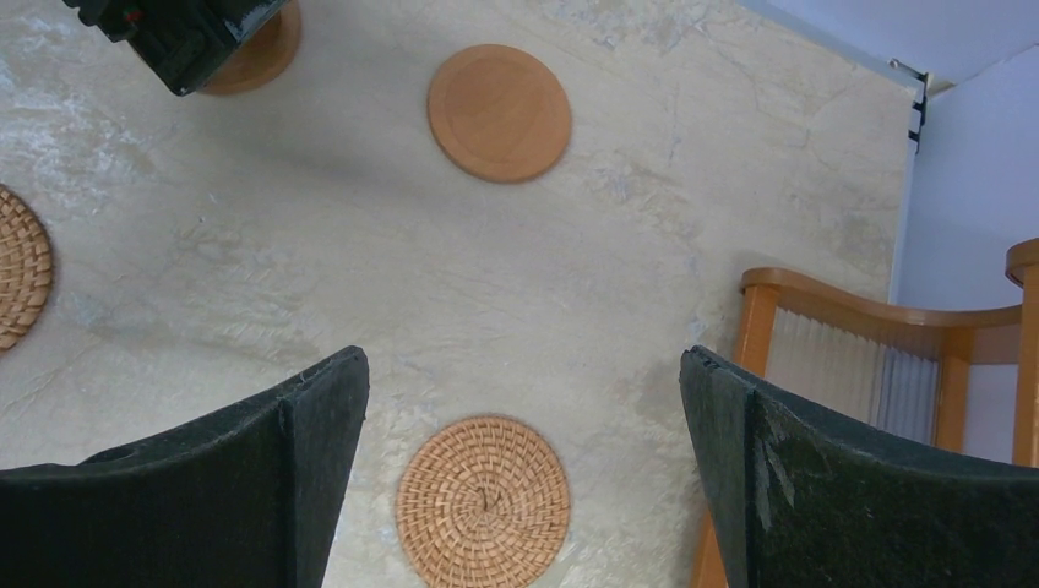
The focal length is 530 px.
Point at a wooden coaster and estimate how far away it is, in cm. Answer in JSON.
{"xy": [499, 107], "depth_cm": 33.0}
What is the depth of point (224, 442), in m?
0.082
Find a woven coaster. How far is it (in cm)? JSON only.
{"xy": [482, 495], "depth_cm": 29.6}
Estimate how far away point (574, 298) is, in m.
0.331
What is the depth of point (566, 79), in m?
0.351
